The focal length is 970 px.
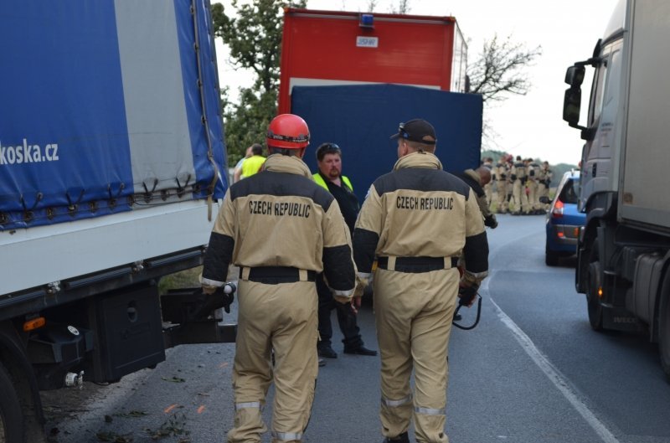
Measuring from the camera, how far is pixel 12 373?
16.0 ft

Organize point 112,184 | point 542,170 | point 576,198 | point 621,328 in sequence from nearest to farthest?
point 112,184 → point 621,328 → point 576,198 → point 542,170

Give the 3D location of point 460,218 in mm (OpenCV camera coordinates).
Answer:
(732, -20, 5684)

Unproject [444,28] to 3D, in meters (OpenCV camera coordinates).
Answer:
(1.40, -2.49, 12.49)

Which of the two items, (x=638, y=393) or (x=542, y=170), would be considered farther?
(x=542, y=170)

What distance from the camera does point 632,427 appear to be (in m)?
6.70

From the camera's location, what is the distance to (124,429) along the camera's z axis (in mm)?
6496

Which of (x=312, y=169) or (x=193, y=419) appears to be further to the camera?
(x=312, y=169)

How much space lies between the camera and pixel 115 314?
576 cm

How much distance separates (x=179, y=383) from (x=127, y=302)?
2273mm

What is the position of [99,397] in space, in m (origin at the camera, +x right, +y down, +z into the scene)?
(-1.81, 1.35, 7.46)

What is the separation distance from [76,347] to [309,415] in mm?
1341

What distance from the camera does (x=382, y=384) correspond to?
5.88 meters

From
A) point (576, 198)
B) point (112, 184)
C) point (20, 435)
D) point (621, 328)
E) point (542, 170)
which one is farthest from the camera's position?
point (542, 170)

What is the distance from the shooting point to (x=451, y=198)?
5.64 metres

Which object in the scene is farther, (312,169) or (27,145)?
(312,169)

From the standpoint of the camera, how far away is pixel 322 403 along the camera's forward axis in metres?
7.29

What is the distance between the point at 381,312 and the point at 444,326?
1.26 ft

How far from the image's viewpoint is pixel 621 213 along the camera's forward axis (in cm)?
899

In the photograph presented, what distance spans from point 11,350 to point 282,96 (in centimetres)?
816

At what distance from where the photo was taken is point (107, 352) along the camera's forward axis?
223 inches

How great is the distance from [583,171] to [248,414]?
672 centimetres

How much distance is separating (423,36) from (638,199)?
487cm
